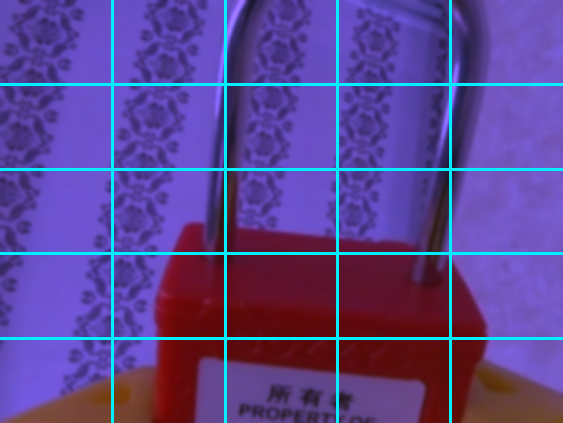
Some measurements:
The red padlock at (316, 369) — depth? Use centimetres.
Approximately 7.0 centimetres

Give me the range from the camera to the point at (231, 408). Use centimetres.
Approximately 7.2 centimetres

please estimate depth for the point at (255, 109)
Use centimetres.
Approximately 71.2 centimetres

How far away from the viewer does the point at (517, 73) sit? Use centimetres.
Approximately 62.6 centimetres

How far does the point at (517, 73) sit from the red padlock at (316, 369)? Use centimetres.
Approximately 63.0 centimetres

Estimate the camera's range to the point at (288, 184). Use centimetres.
Approximately 72.2 centimetres

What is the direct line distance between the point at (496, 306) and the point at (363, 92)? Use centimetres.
Approximately 32.4 centimetres

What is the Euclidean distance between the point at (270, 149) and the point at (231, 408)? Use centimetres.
Approximately 65.1 centimetres

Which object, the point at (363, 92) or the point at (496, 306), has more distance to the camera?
The point at (363, 92)

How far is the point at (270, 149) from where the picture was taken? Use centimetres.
Approximately 71.6 centimetres

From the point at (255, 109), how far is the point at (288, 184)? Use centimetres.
Approximately 10.0 centimetres

